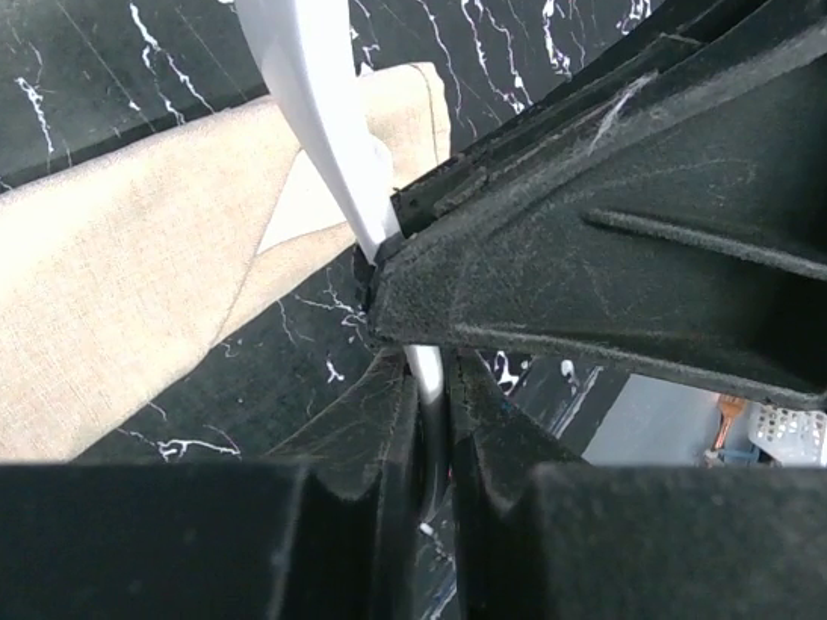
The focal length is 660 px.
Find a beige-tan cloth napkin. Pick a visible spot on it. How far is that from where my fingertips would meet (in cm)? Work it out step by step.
Where the fingertips would meet: at (434, 341), depth ~ 14.9 cm
Beige-tan cloth napkin: at (17, 318), depth ~ 22.1 cm
Forward = object depth - fingertip depth = 22.1 - 14.9 = 7.2 cm
Right of the fingertips ~ -14.3 cm
Down from the fingertips ~ 0.1 cm
Total distance = sqrt(forward**2 + right**2 + down**2) = sqrt(7.2**2 + (-14.3)**2 + 0.1**2) = 16.0 cm
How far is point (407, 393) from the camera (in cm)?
10.2
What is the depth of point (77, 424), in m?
0.239
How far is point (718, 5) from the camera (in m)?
0.106
